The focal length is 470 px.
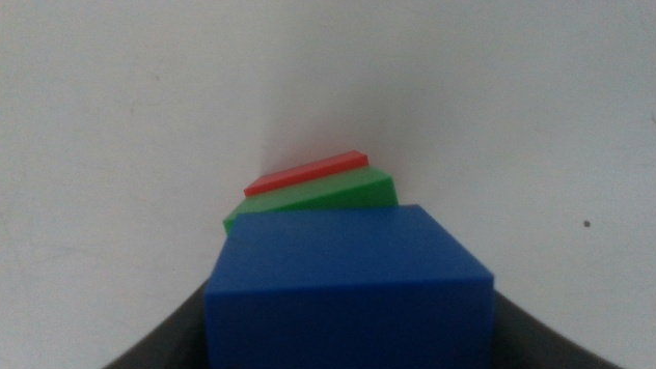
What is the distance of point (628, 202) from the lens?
0.240m

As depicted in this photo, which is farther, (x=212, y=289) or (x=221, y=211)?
(x=221, y=211)

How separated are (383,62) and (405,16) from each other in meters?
0.025

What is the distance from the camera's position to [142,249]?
0.776 feet

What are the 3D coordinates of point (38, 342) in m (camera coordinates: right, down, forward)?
(-0.146, 0.080, 0.240)

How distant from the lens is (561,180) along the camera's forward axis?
23.9cm

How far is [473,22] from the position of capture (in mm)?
232

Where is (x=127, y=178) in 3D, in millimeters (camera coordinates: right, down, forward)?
(-99, -3, 234)

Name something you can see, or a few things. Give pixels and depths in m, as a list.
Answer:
- blue cube (350, 285): 0.096 m

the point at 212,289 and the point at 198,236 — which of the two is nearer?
the point at 212,289

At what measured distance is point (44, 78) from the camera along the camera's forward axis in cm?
22.9

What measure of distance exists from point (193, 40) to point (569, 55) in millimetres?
185

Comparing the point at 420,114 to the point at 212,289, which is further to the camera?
the point at 420,114

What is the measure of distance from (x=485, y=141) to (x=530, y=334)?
6.61 inches

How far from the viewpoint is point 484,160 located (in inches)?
9.34

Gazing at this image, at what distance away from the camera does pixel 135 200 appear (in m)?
0.235

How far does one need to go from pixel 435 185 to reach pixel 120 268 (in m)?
0.164

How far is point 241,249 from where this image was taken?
4.78 inches
